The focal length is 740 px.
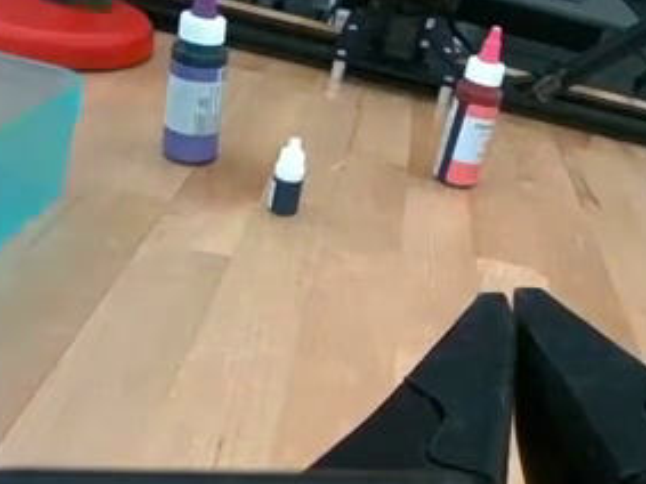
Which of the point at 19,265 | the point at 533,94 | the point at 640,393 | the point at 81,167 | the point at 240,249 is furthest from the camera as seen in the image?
the point at 533,94

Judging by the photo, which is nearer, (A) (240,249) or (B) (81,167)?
(A) (240,249)

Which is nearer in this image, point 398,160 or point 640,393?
point 640,393

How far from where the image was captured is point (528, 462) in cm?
9.0

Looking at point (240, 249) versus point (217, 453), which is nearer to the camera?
point (217, 453)

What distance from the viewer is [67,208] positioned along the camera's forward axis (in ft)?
1.40

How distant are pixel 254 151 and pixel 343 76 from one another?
0.21 meters

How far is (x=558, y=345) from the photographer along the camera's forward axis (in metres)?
0.08

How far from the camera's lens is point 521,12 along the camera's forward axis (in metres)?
0.98

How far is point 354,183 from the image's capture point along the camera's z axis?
1.711ft

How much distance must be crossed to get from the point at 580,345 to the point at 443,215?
426mm

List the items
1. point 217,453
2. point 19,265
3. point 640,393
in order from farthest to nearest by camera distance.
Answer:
point 19,265
point 217,453
point 640,393

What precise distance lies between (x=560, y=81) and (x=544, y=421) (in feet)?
2.30

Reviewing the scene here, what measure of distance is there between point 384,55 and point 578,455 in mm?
686

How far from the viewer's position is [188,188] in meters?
0.47

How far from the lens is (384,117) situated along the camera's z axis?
0.65m

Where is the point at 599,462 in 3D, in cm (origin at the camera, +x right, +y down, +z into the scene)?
(2.4, 1.9, 6.3)

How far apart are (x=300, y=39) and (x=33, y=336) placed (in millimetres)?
483

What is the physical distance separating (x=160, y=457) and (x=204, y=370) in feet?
0.17

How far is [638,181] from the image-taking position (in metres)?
0.63

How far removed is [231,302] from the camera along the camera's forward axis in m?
0.38

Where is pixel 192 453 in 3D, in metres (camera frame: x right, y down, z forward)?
(-0.047, 0.079, 0.294)

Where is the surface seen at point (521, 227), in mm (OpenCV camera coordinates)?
(141, -10, 511)
